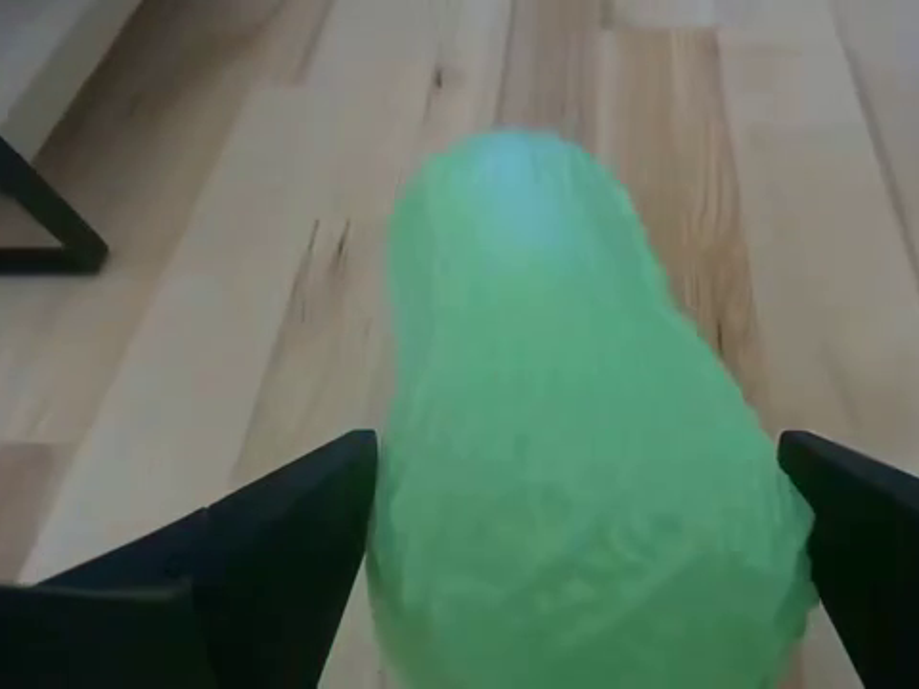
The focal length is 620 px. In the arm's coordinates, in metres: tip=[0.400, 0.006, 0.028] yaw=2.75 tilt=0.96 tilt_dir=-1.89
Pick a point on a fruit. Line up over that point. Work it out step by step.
Fruit: pixel (577, 462)
Where the gripper would land: (590, 458)
Offset right in the image ≈ -0.002 m
Offset up in the image ≈ -0.011 m
Image right, in the arm's axes = (cos(yaw), sin(yaw)) = (cos(2.75), sin(2.75)) = (-0.924, 0.382)
Image up, in the arm's axes = (-sin(yaw), cos(yaw)) = (-0.382, -0.924)
Move = offset right × image right + offset up × image up = -0.002 × (-0.924, 0.382) + (-0.011) × (-0.382, -0.924) = (0.006, 0.009) m
Target = tip + move = (0.400, 0.006) + (0.006, 0.009) = (0.406, 0.015) m
Distance to move = √(0.006² + 0.009²) = 0.011 m
Lined up already (within 0.02 m)? 0.011 < 0.02, so yes
